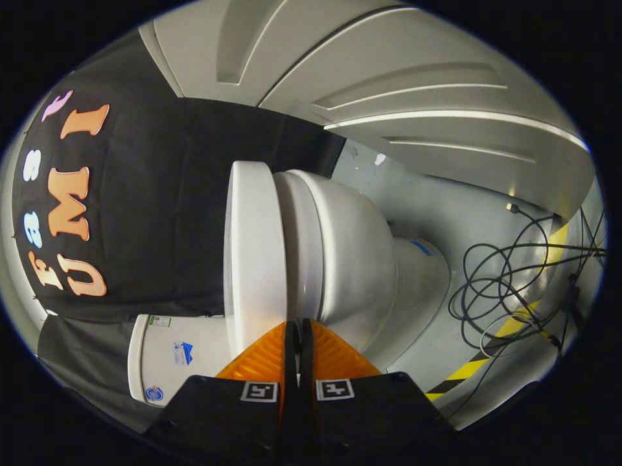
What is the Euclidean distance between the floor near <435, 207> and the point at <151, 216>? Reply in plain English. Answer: The straight-line distance between the floor near <435, 207> and the point at <151, 216> is 1.287 metres.
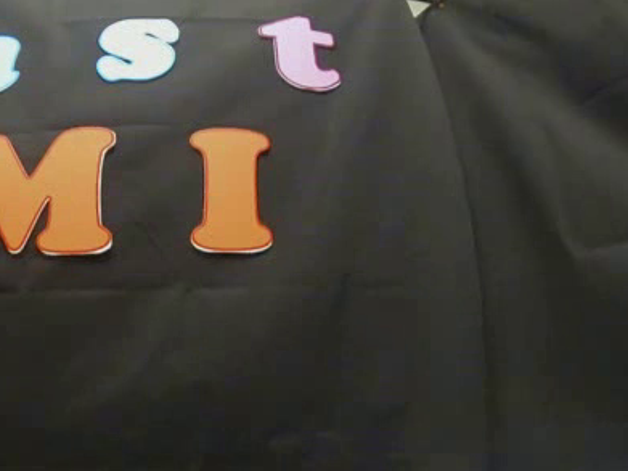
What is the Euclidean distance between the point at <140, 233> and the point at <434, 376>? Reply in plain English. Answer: The straight-line distance between the point at <140, 233> and the point at <434, 376> is 0.820 metres.
